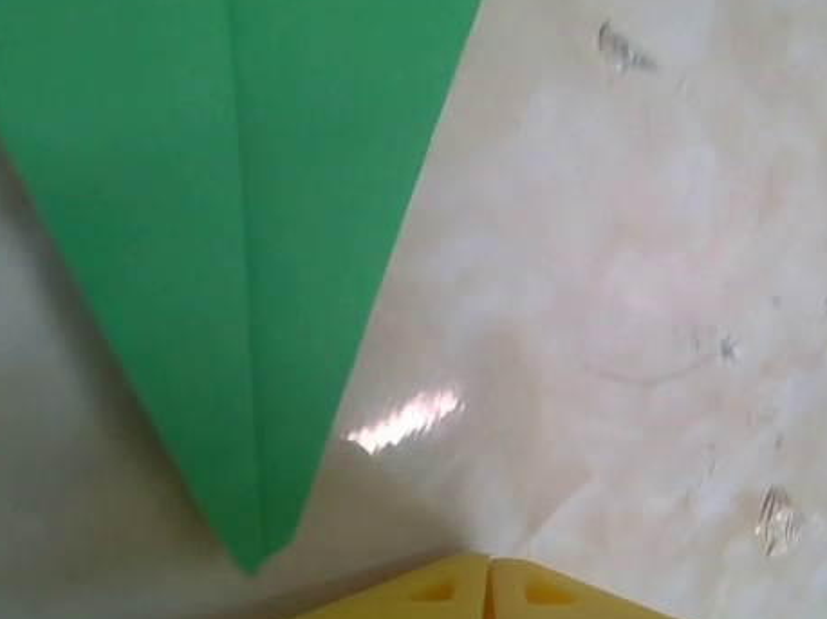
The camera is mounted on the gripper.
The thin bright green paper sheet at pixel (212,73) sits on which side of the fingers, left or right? Left.
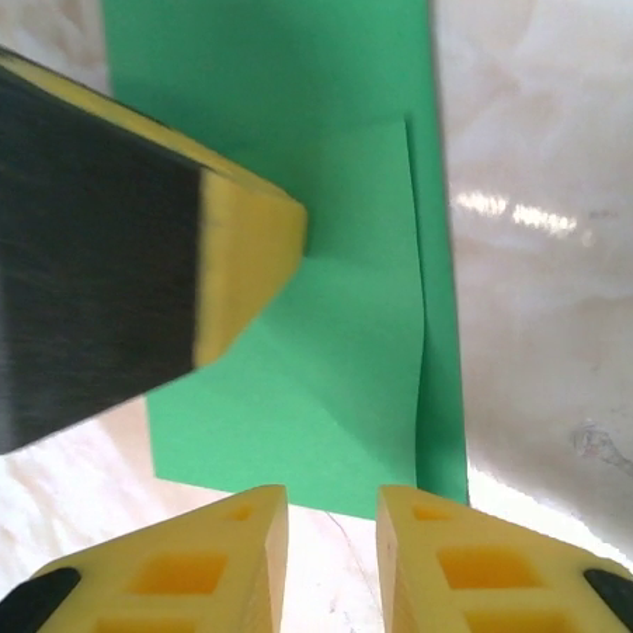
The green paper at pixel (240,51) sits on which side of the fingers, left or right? Left.
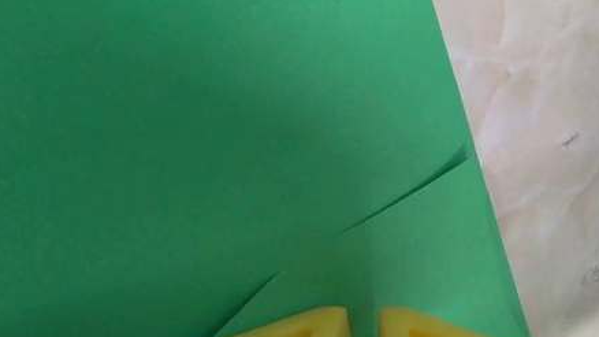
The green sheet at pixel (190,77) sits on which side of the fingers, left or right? Left.
